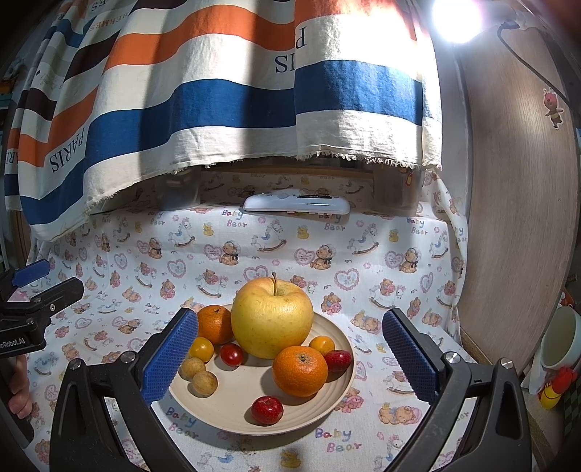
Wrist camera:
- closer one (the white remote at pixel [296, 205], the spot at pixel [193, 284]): white remote at pixel [296, 205]
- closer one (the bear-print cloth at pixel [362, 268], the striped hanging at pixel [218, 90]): striped hanging
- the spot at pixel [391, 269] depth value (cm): 30.0
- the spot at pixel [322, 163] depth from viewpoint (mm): 431
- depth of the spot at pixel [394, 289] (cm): 29.3
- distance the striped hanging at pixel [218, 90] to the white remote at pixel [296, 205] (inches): 7.1
